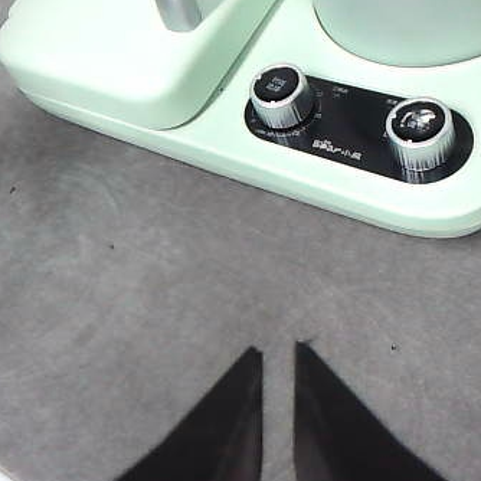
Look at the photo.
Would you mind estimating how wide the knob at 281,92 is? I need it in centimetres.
Best guess: 3 centimetres.

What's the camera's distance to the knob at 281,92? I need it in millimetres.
I'd estimate 362 millimetres.

